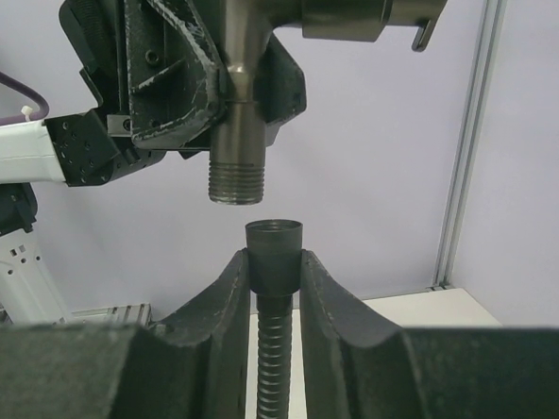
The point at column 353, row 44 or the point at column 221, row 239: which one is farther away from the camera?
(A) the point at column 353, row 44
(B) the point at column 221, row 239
B
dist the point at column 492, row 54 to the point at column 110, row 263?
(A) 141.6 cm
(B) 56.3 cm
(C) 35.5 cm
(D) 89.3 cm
D
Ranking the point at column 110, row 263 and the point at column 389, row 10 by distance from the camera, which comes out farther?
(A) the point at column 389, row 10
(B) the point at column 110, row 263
B
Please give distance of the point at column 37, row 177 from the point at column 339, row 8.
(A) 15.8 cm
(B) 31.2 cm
B
